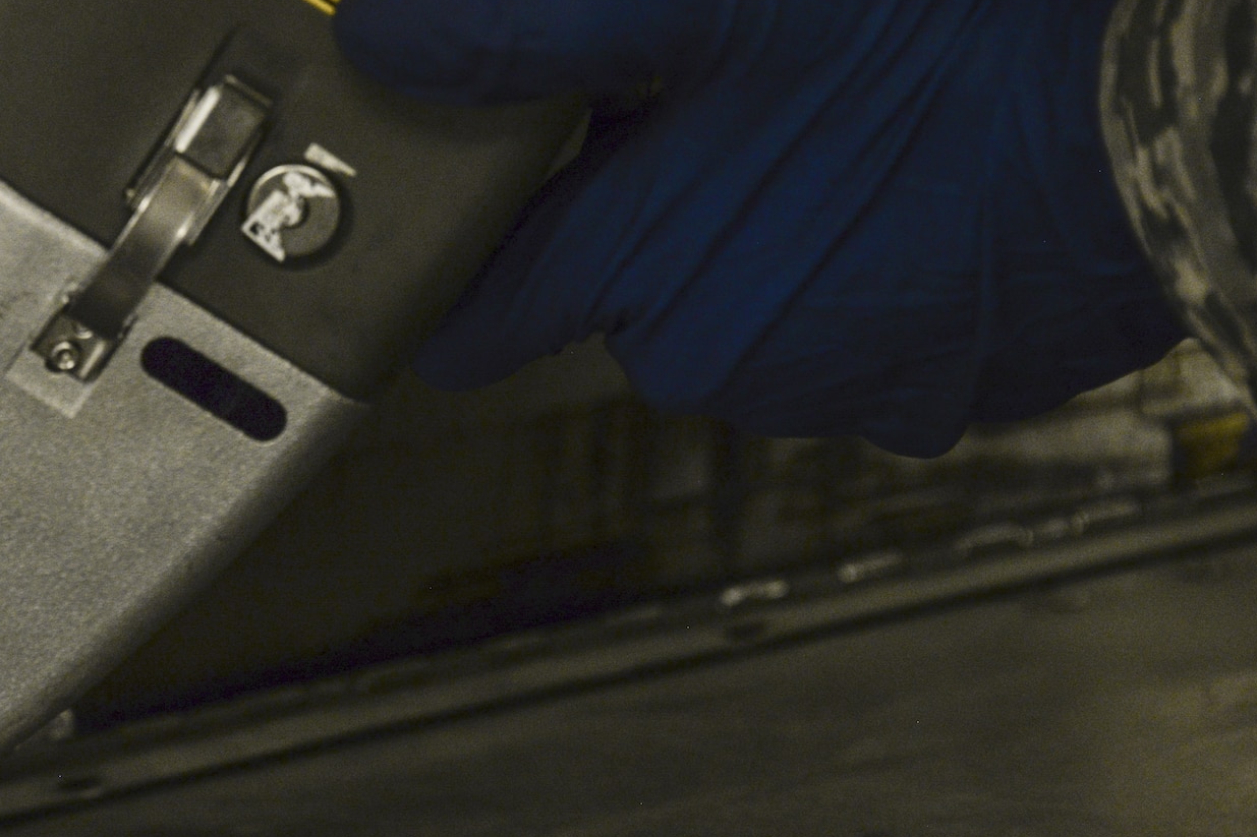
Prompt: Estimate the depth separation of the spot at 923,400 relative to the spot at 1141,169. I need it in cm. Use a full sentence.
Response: Taking the spot at 1141,169 as the reference, the spot at 923,400 is farther away by 7.9 centimeters.

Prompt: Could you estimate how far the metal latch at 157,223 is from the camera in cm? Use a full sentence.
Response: In this image, the depth of the metal latch at 157,223 is roughly 49.5 centimeters.

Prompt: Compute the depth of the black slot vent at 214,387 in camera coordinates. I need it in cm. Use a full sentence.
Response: The estimated depth of the black slot vent at 214,387 from the camera is 51.3 centimeters.

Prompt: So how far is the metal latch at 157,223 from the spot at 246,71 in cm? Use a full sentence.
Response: The real-world distance between the metal latch at 157,223 and the spot at 246,71 is approximately 3.1 centimeters.

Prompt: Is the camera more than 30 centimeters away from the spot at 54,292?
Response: Yes.

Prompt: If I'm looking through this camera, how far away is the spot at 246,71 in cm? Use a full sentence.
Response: The z-distance from the camera to the spot at 246,71 is 49.1 centimeters.

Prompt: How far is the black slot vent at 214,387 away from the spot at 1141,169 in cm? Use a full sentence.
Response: The 3D distance between the black slot vent at 214,387 and the spot at 1141,169 comes to 16.8 centimeters.

